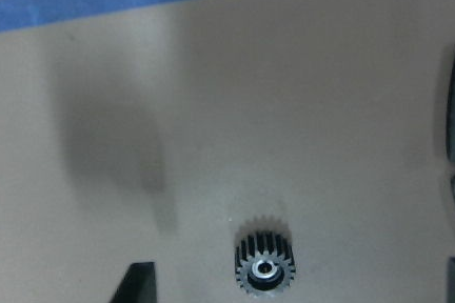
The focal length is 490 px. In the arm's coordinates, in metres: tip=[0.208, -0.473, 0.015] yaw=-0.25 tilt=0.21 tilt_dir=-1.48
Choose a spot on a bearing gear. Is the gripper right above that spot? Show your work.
Bearing gear: pixel (263, 255)
Going straight down, the gripper lands at: (291, 238)
Error right in the picture ≈ -0.011 m
Error up in the picture ≈ -0.002 m
Picture right, in the arm's axes = (cos(yaw), sin(yaw)) = (cos(-0.25), sin(-0.25)) = (0.969, -0.247)
Picture up, in the arm's axes = (-sin(yaw), cos(yaw)) = (0.247, 0.969)
Move = error right · picture right + error up · picture up = -0.011 · (0.969, -0.247) + (-0.002) · (0.247, 0.969) = (-0.011, 0.001) m
Goal = tip + move = (0.208, -0.473) + (-0.011, 0.001) = (0.197, -0.472) m
Length of the move = √((-0.011)² + 0.001²) = 0.011 m
Lined up (within 0.02 m)? 0.011 < 0.02, so yes
